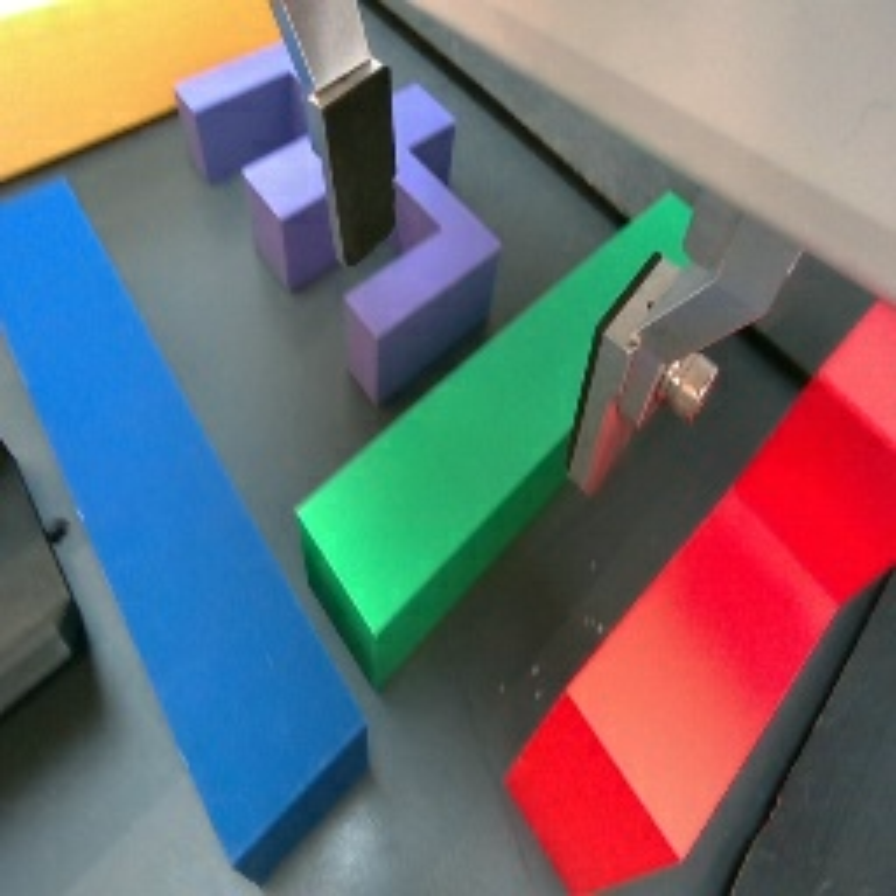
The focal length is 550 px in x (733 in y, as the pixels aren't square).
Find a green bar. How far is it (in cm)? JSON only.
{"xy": [407, 523], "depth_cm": 15.9}
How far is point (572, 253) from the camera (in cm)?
27.8
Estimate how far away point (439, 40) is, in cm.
33.7
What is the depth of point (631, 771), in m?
0.105
